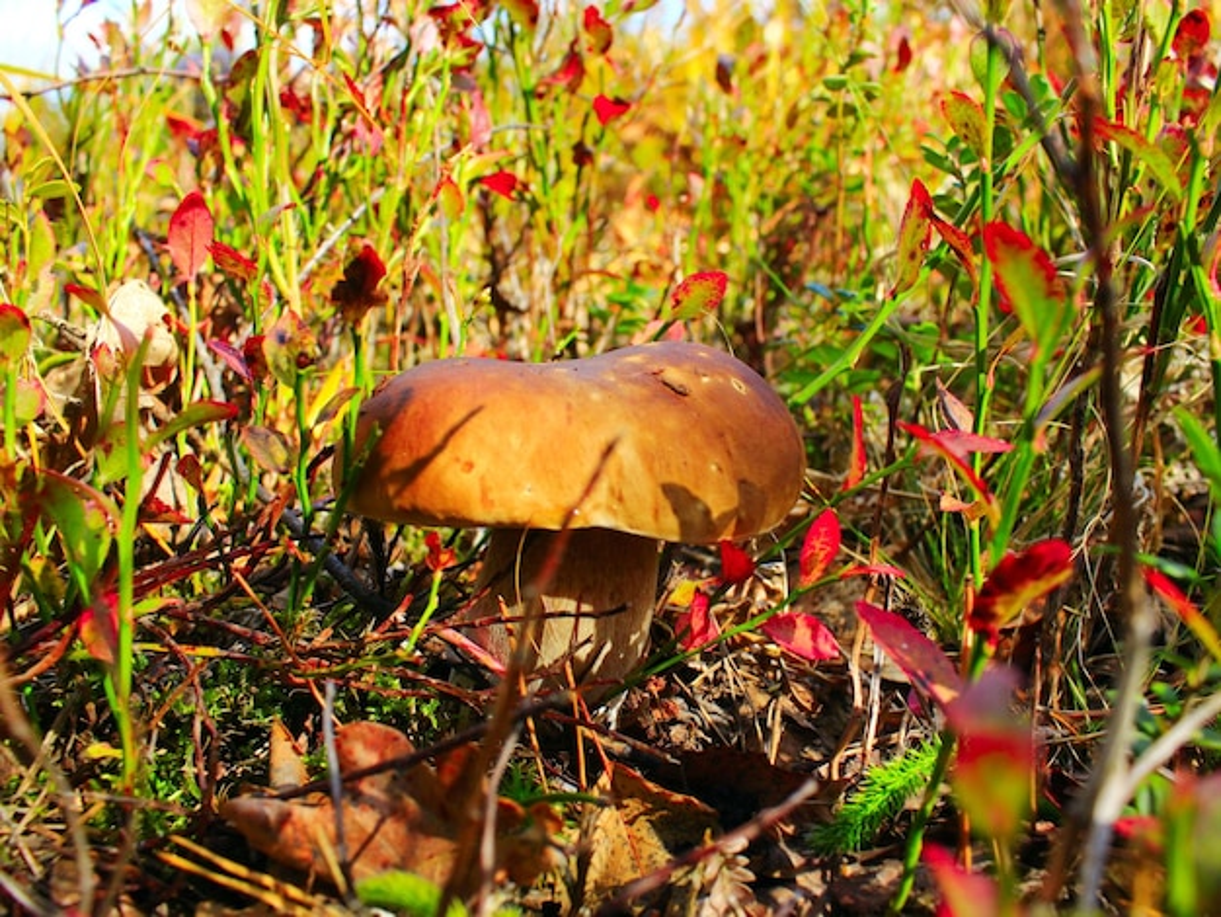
<question>Across, is the curled dry leaf at x=640, y=830 bigger than 1.8 cm?
Options: No | Yes</question>
<answer>Yes</answer>
<question>Which would be longer on a tape measure, the green leaf at x=1028, y=285 or the cep mushroom at x=580, y=482?
Options: the green leaf | the cep mushroom</question>
<answer>the cep mushroom</answer>
<question>How far does the curled dry leaf at x=640, y=830 lie from the point of view of this shot?
Options: 19.6 cm | 36.4 cm</question>
<answer>36.4 cm</answer>
<question>Tell me the distance between the camera and the dry brown leaf at x=385, y=816.
Options: 22.4 cm | 32.4 cm | 46.8 cm</question>
<answer>32.4 cm</answer>
<question>Out of the cep mushroom at x=580, y=482 and the green leaf at x=1028, y=285, which is closer in?
Options: the green leaf | the cep mushroom</question>
<answer>the green leaf</answer>
